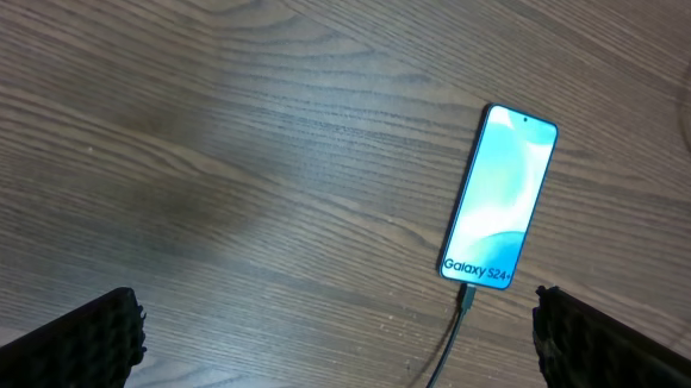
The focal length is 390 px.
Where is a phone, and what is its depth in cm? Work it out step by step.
Pixel: (515, 144)
Opposite edges: (471, 282), (524, 114)
Size in the image = sqrt((524 - 471)**2 + (282 - 114)**2) = 176 px
Physical size ~ 15.5 cm
Depth = focal length * physical size / size in the image = 390 * 15.5 / 176 = 34.3 cm
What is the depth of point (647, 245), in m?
0.40
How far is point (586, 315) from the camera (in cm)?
7.8
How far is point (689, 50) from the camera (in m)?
0.38
